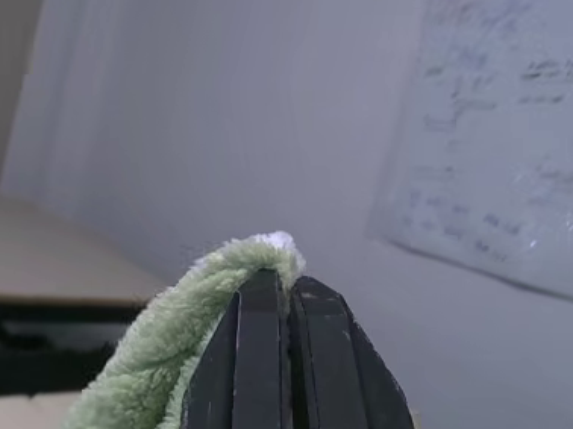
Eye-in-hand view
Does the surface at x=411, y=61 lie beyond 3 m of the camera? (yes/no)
No
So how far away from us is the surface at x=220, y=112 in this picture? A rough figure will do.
Around 1.8 m
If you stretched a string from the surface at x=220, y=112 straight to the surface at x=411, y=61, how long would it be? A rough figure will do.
Around 0.6 m
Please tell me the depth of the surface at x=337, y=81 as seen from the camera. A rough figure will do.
Around 1.6 m
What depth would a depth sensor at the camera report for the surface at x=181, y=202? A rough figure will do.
Around 1.8 m
